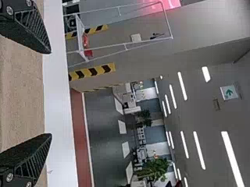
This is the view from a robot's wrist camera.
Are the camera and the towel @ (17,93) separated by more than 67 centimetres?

no

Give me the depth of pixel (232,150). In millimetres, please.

approx. 3528 millimetres

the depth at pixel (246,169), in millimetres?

approx. 3163 millimetres

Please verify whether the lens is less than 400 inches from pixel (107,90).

yes

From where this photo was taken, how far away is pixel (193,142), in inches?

approx. 259.5 inches

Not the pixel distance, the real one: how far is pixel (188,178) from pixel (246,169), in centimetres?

approx. 596.1 centimetres

